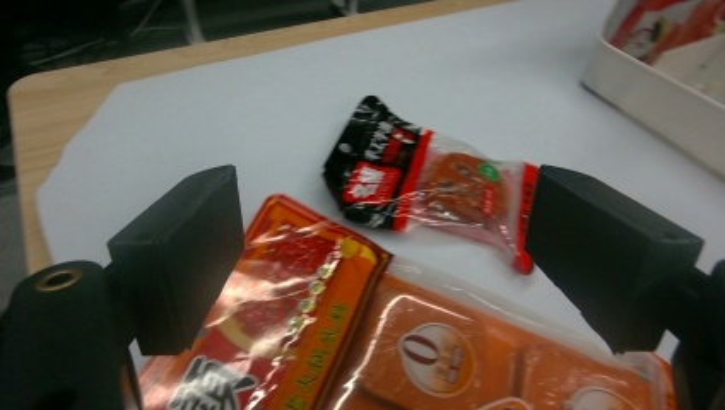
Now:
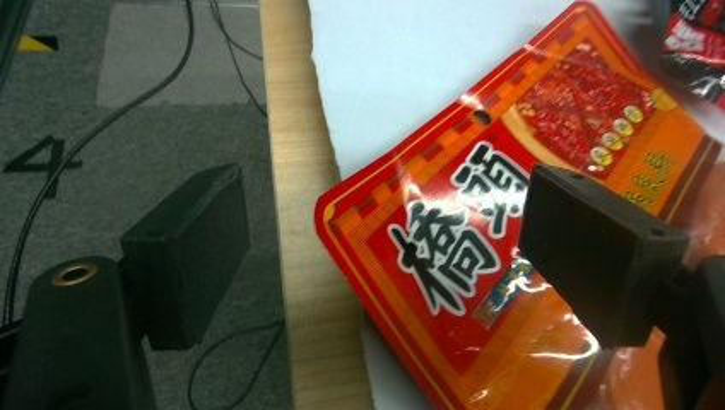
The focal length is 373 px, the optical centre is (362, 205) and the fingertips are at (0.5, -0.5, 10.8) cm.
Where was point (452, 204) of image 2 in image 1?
out of view
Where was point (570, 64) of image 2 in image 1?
[275, 246]
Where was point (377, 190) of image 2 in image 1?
out of view
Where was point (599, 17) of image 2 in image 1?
[290, 201]
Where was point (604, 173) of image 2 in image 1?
[298, 340]
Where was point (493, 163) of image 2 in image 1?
[205, 373]
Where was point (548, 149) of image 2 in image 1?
[252, 337]
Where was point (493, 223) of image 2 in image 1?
out of view
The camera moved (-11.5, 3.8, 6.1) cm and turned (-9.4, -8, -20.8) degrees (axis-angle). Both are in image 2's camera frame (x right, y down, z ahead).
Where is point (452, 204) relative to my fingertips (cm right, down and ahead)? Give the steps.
Match in image 1: out of view, so can't triangulate
Depth ≈ 12.2 cm
Right of the camera = (x - centre x) * depth / focal length = (452 - 362) * 12.2 / 373 = 2.9 cm
Down from the camera = (y - centre y) * depth / focal length = (204 - 205) * 12.2 / 373 = 0.0 cm
From the fingertips = (right, down, depth) - fingertips = (2.9, 0.0, 12.2) - (0.5, -0.5, 10.8) = (2.4, 0.5, 1.4) cm
If I closed now, would that point be between the fingertips? maybe
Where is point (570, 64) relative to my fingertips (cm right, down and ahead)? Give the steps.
Match in image 1: (275, 246)
Lens distortion: small
Corrected for the turn = (275, 246) rotated by (9.4, 8, 20.8) degrees = (330, 162)
Shift in x = 330 - 570 = -240 px
Pixels from centre = 330 - 362 = -32 px
Depth = (focal length * move right - pixels from centre * move ahead) / shift = (373 * (-11.5) - (-32) * 6.1) / (-240) = (-4289.5 - (-195.2)) / (-240) = -4094.3 / (-240) = 17.1 cm
Right of the camera ≈ 9.6 cm
Down from the camera ≈ -6.6 cm
From the fingertips = (right, down, depth) - fingertips = (9.6, -6.6, 17.1) - (0.5, -0.5, 10.8) = (9.1, -6.1, 6.3) cm
If I closed now, would that point be between the fingertips? no
